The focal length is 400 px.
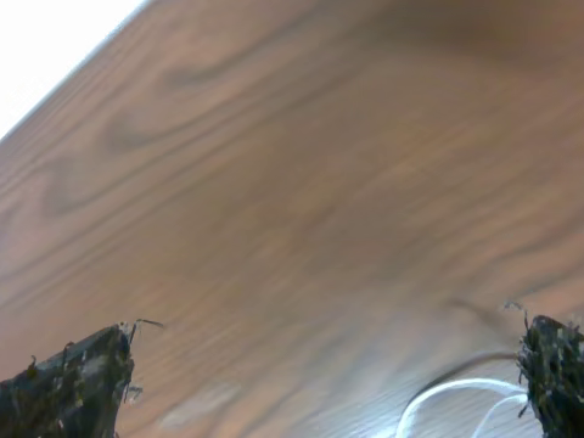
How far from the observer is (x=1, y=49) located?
12.23 inches

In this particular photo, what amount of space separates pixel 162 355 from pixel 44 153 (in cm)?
20.6

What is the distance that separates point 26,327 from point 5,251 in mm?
74

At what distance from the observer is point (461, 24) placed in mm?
226

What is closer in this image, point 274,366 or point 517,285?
point 517,285

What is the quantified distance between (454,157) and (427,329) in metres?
0.107

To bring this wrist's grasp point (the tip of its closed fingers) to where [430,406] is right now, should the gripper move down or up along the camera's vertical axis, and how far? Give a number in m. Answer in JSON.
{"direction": "down", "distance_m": 0.084}

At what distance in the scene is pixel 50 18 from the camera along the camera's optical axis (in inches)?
12.08

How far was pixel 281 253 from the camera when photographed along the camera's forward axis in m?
0.277

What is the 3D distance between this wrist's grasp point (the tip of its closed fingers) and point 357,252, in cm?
16.7

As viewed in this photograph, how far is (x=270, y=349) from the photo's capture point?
28.4cm

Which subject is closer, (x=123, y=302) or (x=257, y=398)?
(x=257, y=398)

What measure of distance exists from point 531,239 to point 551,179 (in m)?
0.035

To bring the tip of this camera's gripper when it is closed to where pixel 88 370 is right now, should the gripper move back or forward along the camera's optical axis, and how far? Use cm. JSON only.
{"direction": "back", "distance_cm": 1.8}

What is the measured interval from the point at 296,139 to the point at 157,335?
191mm

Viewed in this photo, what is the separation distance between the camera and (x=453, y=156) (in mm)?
232

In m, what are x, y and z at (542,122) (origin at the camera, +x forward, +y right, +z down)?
(0.213, 0.141, -0.055)

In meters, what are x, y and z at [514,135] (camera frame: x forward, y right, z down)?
(0.219, 0.128, -0.048)

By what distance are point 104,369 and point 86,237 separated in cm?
29.5

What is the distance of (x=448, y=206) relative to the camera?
0.769ft

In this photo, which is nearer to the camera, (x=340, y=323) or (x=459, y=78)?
(x=459, y=78)

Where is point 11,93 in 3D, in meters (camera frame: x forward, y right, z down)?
(0.354, -0.243, -0.110)

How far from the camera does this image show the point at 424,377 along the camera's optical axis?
9.62 inches

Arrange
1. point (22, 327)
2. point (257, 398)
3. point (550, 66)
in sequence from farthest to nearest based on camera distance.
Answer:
1. point (22, 327)
2. point (257, 398)
3. point (550, 66)

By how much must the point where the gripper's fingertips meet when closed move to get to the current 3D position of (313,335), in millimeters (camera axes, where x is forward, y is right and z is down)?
(177, 10, 45)

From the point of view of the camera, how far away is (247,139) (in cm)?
28.3

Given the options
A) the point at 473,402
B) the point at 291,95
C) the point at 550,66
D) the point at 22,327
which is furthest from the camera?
the point at 22,327
